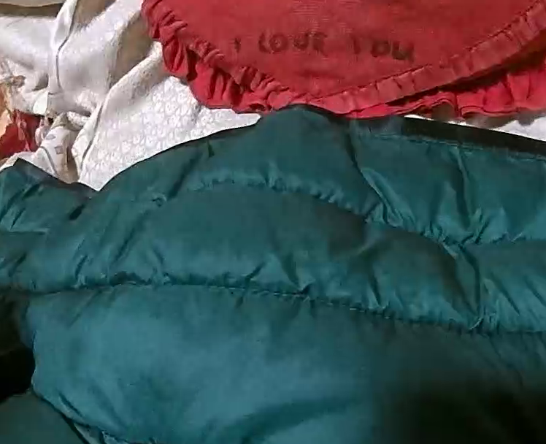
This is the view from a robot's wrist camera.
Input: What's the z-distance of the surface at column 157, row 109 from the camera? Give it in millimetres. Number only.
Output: 427
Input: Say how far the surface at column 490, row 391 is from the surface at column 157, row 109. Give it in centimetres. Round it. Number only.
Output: 40
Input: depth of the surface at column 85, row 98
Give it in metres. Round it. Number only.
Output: 0.46
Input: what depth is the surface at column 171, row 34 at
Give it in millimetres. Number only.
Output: 366
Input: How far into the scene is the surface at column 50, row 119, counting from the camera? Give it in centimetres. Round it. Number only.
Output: 52
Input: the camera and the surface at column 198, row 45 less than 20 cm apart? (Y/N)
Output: N
